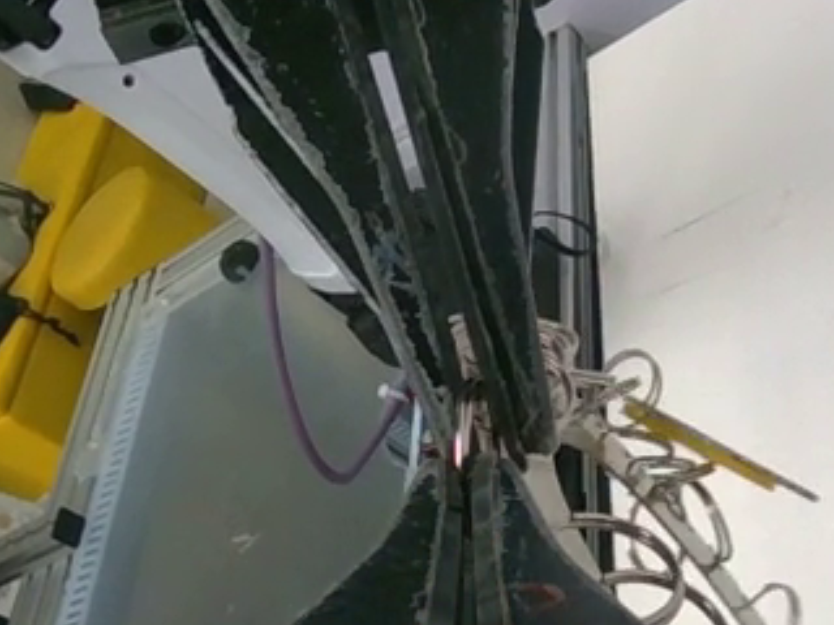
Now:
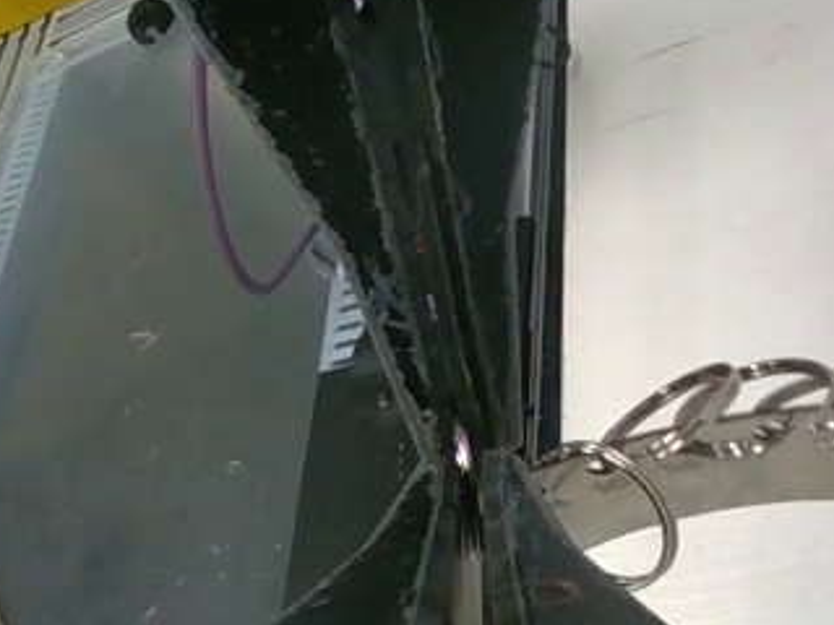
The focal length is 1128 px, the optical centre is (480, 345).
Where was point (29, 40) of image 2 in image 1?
[138, 291]
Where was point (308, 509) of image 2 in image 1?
out of view
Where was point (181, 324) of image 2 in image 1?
[275, 524]
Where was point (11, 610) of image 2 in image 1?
out of view
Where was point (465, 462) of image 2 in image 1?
on the gripper
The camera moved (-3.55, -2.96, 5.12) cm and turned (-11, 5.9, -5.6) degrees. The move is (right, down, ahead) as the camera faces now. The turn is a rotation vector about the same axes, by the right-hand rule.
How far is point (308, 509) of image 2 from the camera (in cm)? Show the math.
Match in image 1: out of view, so can't triangulate
Estimated depth ≈ 57.9 cm
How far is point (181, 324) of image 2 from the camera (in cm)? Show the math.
Match in image 1: (275, 524)
Lens distortion: small
Corrected for the turn = (275, 524) rotated by (11, -5.9, 5.6) degrees = (149, 281)
Disparity in y = 281 − 324 = -43 px
Pixels from centre = 281 − 345 = -64 px
Depth = (focal length × move down − pixels from centre × move ahead) ÷ disparity = (1128 × (-2.96) − (-64) × 5.12) ÷ (-43) = (-3338.88 − (-327.68)) ÷ (-43) = -3011.2 ÷ (-43) = 70.0 cm
